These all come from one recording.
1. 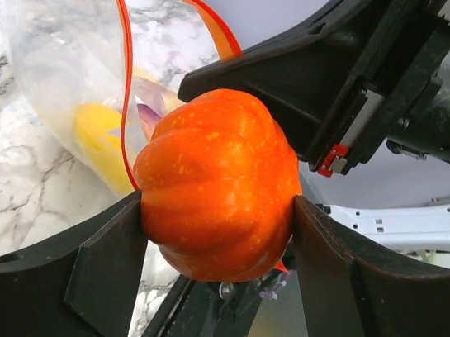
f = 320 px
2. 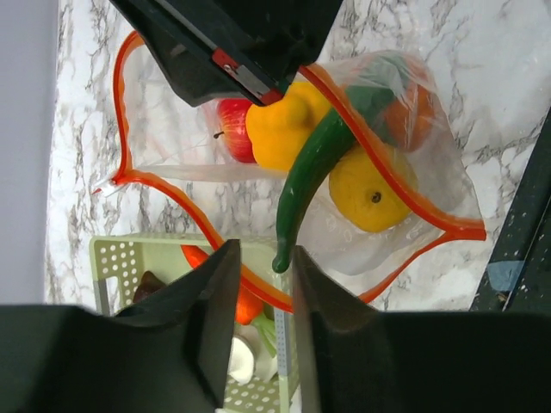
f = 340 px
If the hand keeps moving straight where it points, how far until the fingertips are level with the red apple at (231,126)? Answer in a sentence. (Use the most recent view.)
I'd say 18.4 cm.

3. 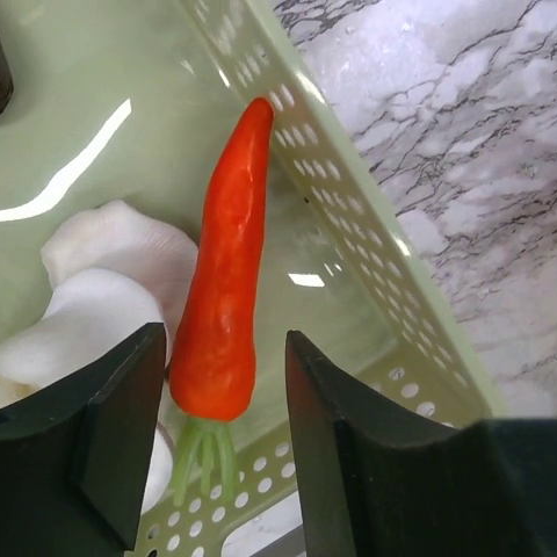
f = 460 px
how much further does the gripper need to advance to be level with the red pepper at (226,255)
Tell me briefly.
The red pepper at (226,255): 4.9 cm.

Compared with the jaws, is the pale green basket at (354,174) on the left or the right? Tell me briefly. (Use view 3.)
Right, I think.

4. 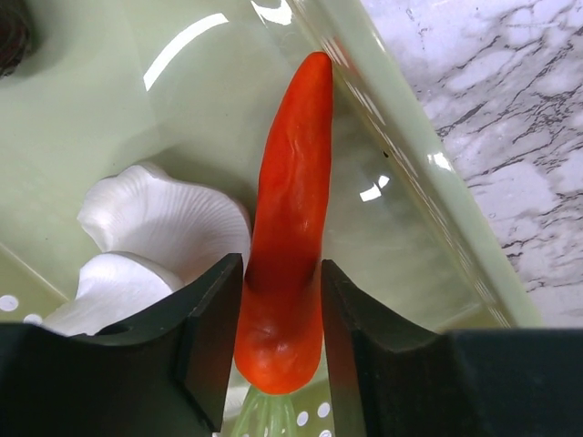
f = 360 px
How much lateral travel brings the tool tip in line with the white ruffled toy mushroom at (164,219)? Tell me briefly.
4.4 cm left, approximately.

